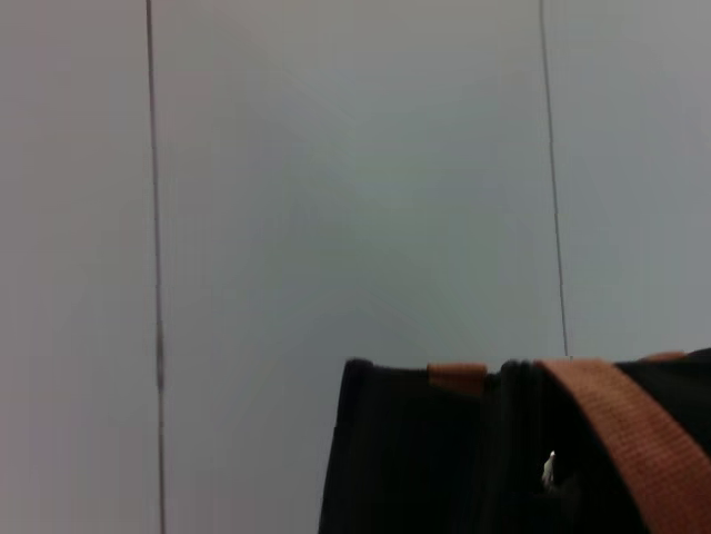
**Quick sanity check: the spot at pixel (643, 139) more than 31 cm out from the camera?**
yes

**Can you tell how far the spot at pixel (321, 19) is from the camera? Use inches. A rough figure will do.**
around 22 in

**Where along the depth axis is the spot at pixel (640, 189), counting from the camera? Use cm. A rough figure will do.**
around 76 cm

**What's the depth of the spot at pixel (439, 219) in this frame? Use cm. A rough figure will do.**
around 60 cm

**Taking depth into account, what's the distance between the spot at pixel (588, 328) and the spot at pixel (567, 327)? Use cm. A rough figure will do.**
around 3 cm

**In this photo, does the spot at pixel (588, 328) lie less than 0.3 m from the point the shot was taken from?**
no

